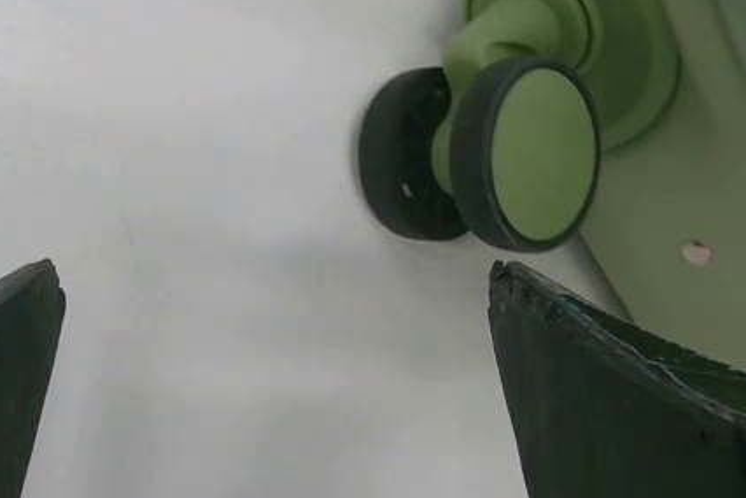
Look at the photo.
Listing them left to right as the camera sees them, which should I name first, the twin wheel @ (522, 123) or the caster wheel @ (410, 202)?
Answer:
the caster wheel
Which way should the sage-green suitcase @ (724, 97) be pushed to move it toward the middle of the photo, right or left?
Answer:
left
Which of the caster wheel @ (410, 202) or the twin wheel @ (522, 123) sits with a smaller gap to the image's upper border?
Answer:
the twin wheel
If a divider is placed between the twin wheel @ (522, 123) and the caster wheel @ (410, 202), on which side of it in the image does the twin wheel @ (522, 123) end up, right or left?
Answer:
right
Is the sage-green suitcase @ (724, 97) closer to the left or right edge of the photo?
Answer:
right
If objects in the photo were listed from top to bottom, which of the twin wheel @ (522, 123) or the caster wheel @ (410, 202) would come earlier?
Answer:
the twin wheel
